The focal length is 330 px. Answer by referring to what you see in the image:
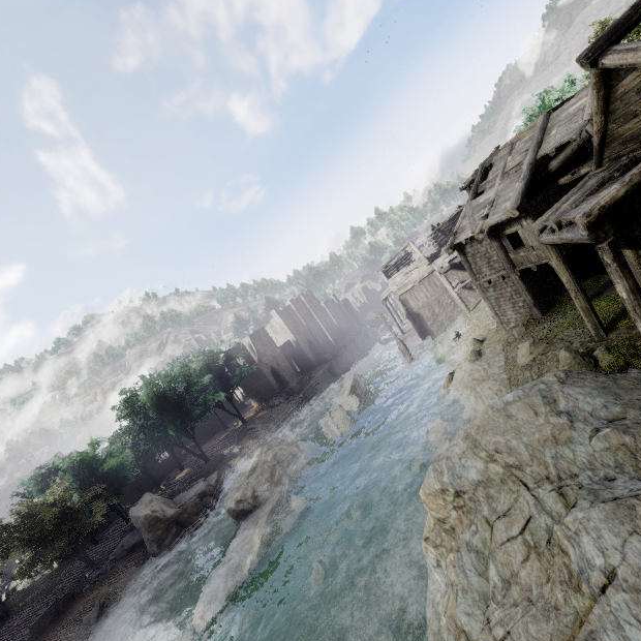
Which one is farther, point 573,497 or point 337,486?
point 337,486

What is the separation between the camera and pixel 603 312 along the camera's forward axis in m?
13.9

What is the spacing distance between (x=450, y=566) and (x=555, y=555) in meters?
3.89

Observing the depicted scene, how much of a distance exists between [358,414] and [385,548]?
1656cm

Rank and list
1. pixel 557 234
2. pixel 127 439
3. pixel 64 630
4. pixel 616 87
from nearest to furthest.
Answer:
pixel 616 87 < pixel 557 234 < pixel 64 630 < pixel 127 439

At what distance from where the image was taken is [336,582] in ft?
44.1

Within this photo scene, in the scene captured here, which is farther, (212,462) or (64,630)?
(212,462)

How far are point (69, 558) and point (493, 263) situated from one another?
152 ft

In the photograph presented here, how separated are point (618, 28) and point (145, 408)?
131ft

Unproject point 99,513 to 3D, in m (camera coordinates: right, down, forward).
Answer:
(-16.93, 14.81, 25.55)

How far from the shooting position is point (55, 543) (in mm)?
23980

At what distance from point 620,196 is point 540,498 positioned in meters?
7.28

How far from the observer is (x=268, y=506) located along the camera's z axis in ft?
65.3

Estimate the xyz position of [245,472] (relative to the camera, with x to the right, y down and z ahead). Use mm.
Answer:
(-5249, 10712, 23267)

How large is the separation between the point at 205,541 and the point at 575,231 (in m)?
27.6

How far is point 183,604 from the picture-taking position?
59.1 feet

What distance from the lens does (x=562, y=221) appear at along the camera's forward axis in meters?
10.0

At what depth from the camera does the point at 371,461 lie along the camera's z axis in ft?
67.0

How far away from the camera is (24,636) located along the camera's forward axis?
21226 millimetres

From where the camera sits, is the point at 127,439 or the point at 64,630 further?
the point at 127,439

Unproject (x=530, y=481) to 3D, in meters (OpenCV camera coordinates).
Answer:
(4.73, 3.61, 7.38)

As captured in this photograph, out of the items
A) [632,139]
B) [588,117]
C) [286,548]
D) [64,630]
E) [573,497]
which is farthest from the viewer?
[64,630]

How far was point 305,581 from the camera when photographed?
14.6 m
